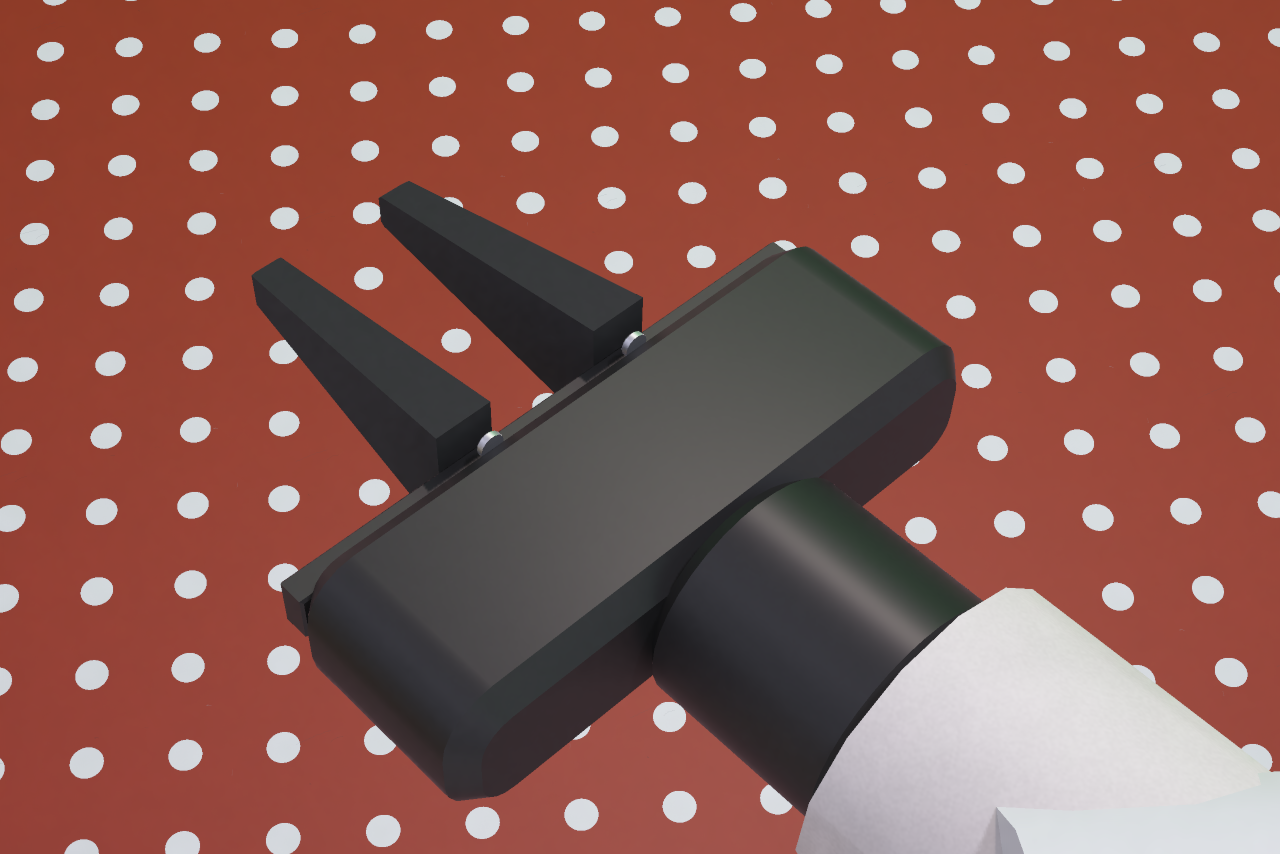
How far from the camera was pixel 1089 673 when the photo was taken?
0.985 feet

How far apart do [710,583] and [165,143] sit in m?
1.170

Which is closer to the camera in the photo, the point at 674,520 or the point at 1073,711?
the point at 1073,711

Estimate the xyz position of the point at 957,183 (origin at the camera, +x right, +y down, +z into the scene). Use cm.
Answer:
(22.1, -17.0, 140.8)

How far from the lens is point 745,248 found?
4.506ft

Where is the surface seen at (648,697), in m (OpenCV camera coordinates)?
(0.005, 0.159, 1.189)

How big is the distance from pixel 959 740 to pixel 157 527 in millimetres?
1014

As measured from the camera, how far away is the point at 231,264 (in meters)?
1.358

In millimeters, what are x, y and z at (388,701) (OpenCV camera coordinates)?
(-39, 43, 317)

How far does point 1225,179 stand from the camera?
1.414 metres

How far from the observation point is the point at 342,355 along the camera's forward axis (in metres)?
0.360

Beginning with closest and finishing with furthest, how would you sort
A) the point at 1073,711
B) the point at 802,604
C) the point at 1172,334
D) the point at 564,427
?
the point at 1073,711, the point at 802,604, the point at 564,427, the point at 1172,334

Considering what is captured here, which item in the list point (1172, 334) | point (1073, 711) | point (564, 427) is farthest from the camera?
point (1172, 334)

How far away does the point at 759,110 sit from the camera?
4.730 ft

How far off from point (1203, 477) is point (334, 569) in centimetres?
103.7

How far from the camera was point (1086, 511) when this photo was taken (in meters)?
1.264

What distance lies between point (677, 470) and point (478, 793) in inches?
2.46

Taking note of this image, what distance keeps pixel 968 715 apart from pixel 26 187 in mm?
1213

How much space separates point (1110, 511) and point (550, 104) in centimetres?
48.9

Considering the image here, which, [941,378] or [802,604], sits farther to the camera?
[941,378]

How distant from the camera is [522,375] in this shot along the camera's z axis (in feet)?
4.308

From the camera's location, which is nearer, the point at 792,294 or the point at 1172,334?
the point at 792,294

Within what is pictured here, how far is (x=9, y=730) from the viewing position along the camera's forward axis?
117.1 cm
